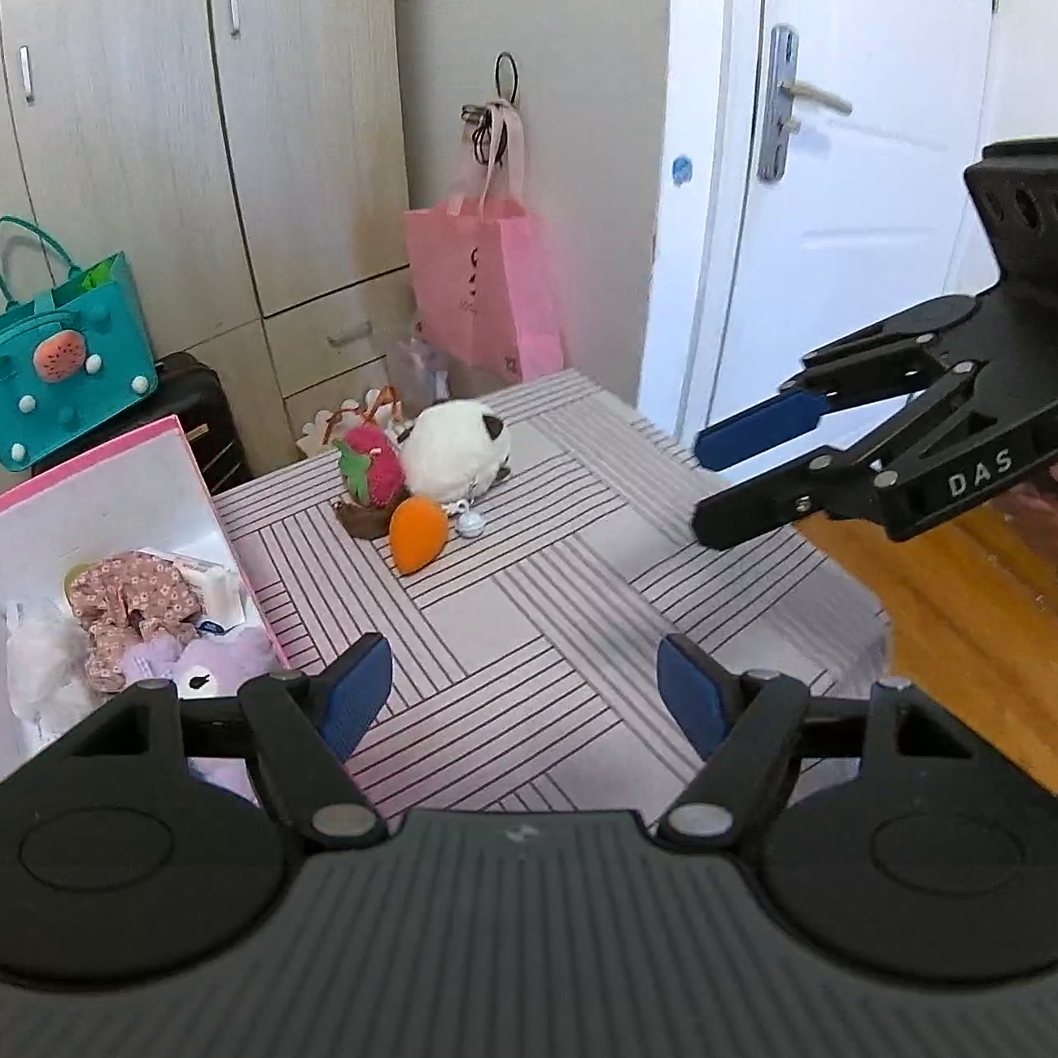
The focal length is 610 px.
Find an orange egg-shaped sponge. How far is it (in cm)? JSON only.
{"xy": [417, 531], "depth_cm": 40.4}
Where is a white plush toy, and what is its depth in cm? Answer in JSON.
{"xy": [458, 442], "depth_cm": 42.3}
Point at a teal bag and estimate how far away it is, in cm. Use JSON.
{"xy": [51, 369], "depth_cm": 64.1}
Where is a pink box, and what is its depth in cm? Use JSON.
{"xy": [137, 490], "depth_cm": 37.2}
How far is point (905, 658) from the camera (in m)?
1.06
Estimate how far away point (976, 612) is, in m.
1.12
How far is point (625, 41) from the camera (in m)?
0.55
